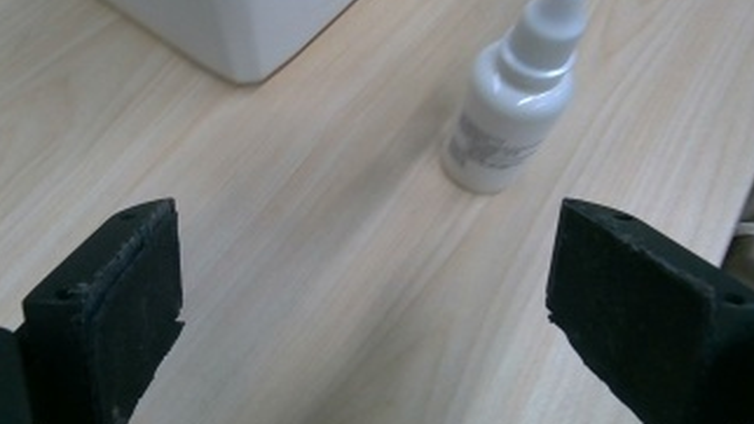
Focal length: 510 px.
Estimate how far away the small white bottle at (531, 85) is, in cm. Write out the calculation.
Actual size: about 2.8 cm
Opposite edges: (476, 58), (564, 102)
Apparent size = sqrt((564 - 476)^2 + (102 - 58)^2) = 98 px
Distance from the camera = focal length * actual size / apparent size = 510 * 2.8 / 98 = 14.6 cm
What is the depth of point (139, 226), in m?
0.083
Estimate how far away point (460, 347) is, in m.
0.169
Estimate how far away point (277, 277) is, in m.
0.180
